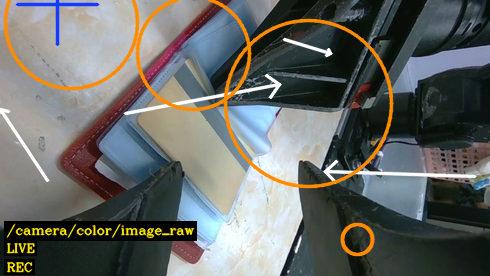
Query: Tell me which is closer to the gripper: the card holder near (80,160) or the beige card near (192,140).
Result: the beige card
